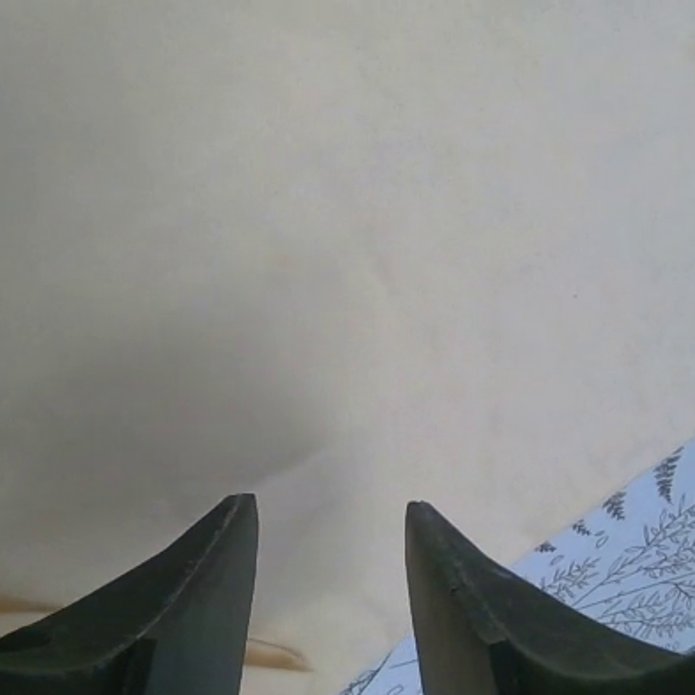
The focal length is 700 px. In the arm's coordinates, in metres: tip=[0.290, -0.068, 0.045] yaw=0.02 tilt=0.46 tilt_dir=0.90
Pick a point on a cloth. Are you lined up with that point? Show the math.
Cloth: pixel (129, 260)
Spot straight below the gripper: (295, 449)
Error right in the picture ≈ -0.033 m
Error up in the picture ≈ 0.051 m
Picture right, in the arm's axes = (cos(yaw), sin(yaw)) = (cos(0.02), sin(0.02)) = (1.000, 0.020)
Picture up, in the arm's axes = (-sin(yaw), cos(yaw)) = (-0.020, 1.000)
Move = error right · picture right + error up · picture up = -0.033 · (1.000, 0.020) + 0.051 · (-0.020, 1.000) = (-0.034, 0.050) m
Goal = tip + move = (0.290, -0.068) + (-0.034, 0.050) = (0.256, -0.018) m
Distance to move = √((-0.034)² + 0.050²) = 0.060 m
Lined up (within 0.02 m)? 0.060 ≥ 0.02, so no
